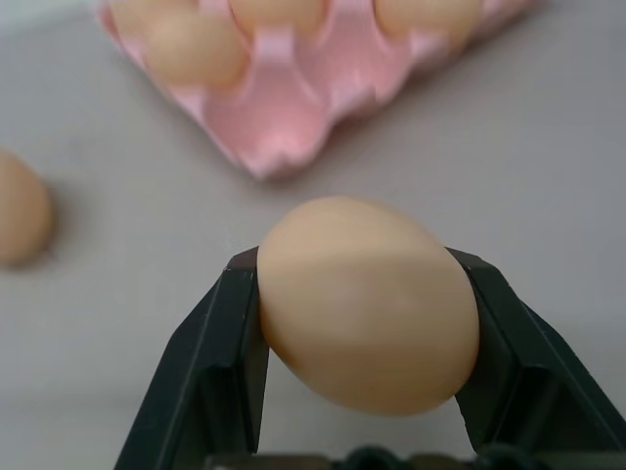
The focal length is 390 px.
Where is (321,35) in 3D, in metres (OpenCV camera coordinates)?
(0.003, -0.090, 0.171)

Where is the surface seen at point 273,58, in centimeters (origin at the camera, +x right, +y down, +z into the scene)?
(-1.6, -7.3, 15.7)

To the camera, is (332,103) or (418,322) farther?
(332,103)

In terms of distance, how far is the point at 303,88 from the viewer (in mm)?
161

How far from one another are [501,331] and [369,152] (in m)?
0.118

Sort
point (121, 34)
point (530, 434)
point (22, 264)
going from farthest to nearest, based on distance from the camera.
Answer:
point (121, 34)
point (22, 264)
point (530, 434)

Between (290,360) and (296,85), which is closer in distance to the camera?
(290,360)

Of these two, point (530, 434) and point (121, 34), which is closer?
point (530, 434)

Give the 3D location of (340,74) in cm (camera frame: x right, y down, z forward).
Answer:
(1.2, -7.4, 17.5)

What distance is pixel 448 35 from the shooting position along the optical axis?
6.32 inches

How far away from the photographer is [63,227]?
0.151m

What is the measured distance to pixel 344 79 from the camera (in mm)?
175

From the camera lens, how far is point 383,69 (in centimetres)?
16.9

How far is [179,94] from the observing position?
0.493 feet

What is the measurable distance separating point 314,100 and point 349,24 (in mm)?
43

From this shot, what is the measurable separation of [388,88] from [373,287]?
0.119 m

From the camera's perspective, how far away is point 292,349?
69mm

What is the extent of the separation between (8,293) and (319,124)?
130 mm

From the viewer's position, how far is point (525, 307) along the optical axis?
0.226ft

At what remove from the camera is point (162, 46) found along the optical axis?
0.482 feet

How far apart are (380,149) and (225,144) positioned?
6.7 cm

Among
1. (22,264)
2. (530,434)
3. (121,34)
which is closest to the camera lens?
(530,434)
